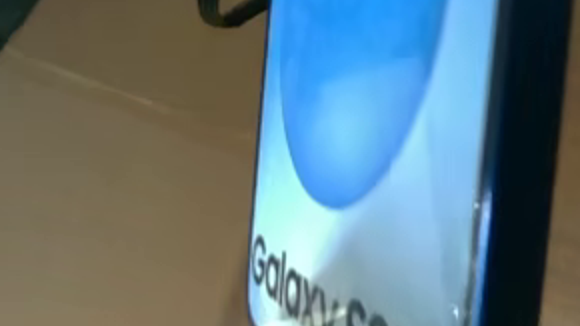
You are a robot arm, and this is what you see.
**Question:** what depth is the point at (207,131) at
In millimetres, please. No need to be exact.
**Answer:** 929 mm

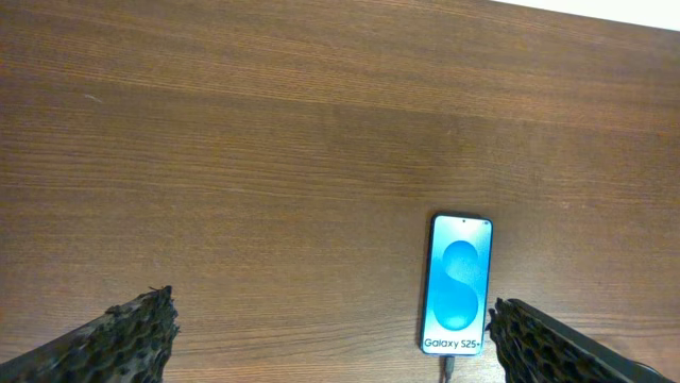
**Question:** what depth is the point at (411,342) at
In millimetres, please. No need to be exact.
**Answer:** 391 mm

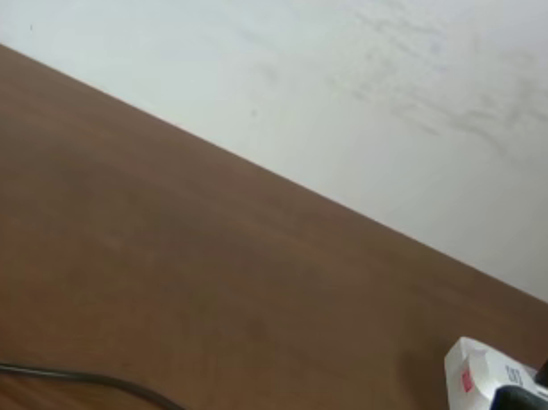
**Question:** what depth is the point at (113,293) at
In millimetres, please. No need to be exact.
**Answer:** 370 mm

